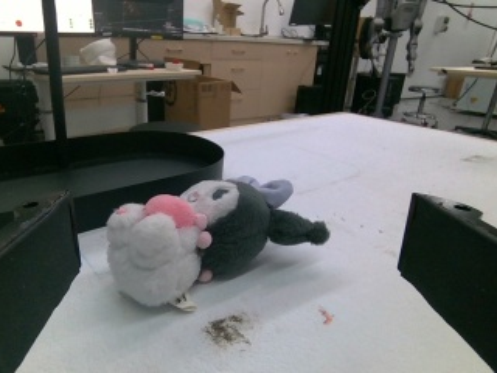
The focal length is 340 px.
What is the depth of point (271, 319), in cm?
17.9
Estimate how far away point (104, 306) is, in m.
0.182
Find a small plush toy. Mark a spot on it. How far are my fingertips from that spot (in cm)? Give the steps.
Where the fingertips would meet: at (233, 208), depth ≈ 11.4 cm
Small plush toy: at (156, 235), depth ≈ 16.6 cm
Ahead = object depth − fingertip depth = 16.6 − 11.4 = 5.2 cm
Right of the fingertips ≈ -3.4 cm
Down from the fingertips ≈ 1.7 cm
Total distance = √(ahead² + right² + down²) = √(5.2² + (-3.4)² + 1.7²) = 6.4 cm
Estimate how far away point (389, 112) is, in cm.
382.1
